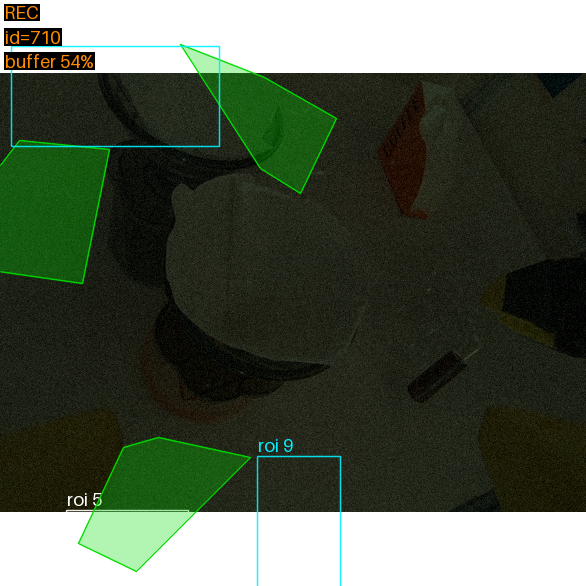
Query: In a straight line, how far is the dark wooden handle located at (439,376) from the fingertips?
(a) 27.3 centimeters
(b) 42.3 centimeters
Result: a
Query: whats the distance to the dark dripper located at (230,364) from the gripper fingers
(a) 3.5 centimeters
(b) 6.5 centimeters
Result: b
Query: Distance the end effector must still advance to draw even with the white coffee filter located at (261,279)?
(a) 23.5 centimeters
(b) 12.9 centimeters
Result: b
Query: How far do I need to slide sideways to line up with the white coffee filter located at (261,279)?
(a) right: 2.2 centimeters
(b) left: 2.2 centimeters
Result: b
